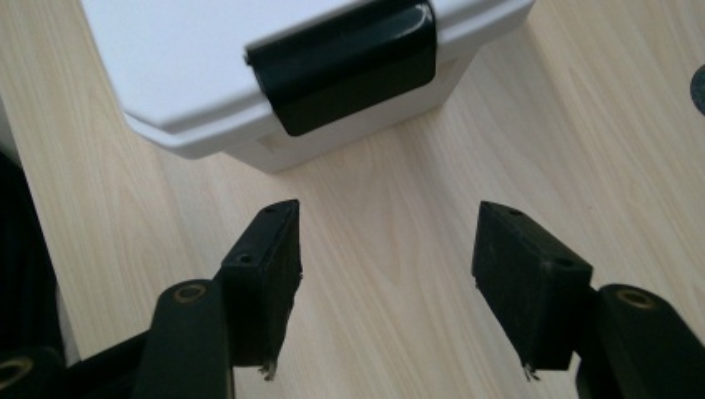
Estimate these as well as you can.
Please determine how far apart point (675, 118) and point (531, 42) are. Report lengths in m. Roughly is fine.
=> 0.12 m.
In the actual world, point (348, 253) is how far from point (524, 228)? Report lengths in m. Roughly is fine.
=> 0.19 m.
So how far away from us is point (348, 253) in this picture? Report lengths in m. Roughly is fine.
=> 0.27 m.
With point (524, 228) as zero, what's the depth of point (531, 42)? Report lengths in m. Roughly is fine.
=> 0.20 m.
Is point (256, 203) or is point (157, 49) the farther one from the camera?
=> Point (256, 203).
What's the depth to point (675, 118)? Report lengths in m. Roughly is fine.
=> 0.27 m.
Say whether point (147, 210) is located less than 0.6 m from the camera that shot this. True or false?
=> True.
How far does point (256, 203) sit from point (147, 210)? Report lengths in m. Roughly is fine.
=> 0.09 m.
